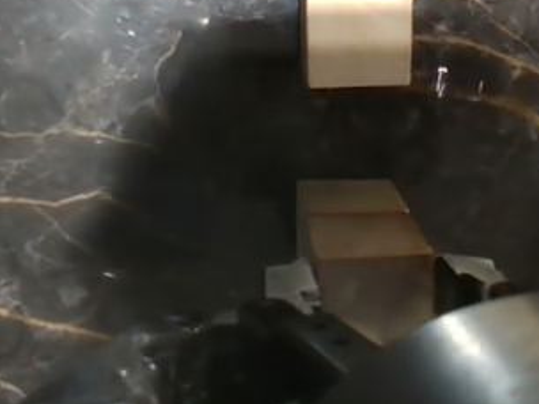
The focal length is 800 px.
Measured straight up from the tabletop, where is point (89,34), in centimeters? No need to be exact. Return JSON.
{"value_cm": 0}
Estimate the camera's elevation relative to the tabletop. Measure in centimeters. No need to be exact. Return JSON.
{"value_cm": 24}
